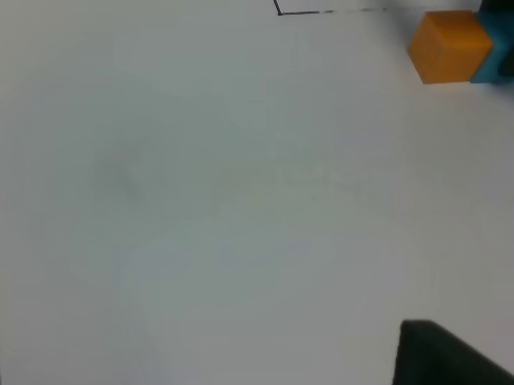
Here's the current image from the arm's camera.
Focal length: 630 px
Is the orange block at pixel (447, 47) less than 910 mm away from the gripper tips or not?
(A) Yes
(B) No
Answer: A
